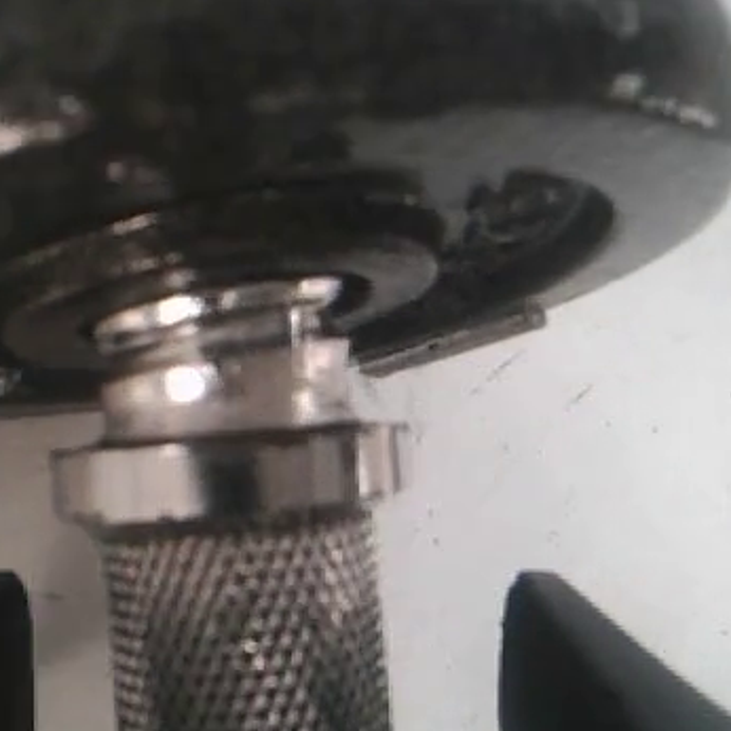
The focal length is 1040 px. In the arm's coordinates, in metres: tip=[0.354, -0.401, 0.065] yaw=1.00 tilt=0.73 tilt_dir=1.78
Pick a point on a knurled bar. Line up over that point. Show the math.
Knurled bar: at (248, 710)
Spot straight below the gripper: (167, 626)
Offset right in the image ~ -0.023 m (measured parallel to the ground, though from here the point appears right of the landing spot)
Offset up in the image ~ -0.001 m
Image right, in the arm's axes = (cos(yaw), sin(yaw)) = (cos(1.00), sin(1.00)) = (0.540, 0.841)
Image up, in the arm's axes = (-sin(yaw), cos(yaw)) = (-0.841, 0.540)
Move = offset right * image right + offset up * image up = -0.023 * (0.540, 0.841) + (-0.001) * (-0.841, 0.540) = (-0.012, -0.020) m
Goal = tip + move = (0.354, -0.401) + (-0.012, -0.020) = (0.342, -0.421) m
Distance to move = sqrt((-0.012)**2 + (-0.020)**2) = 0.023 m
Lined up to begin with (within 0.02 m)? 0.023 >= 0.02, so no
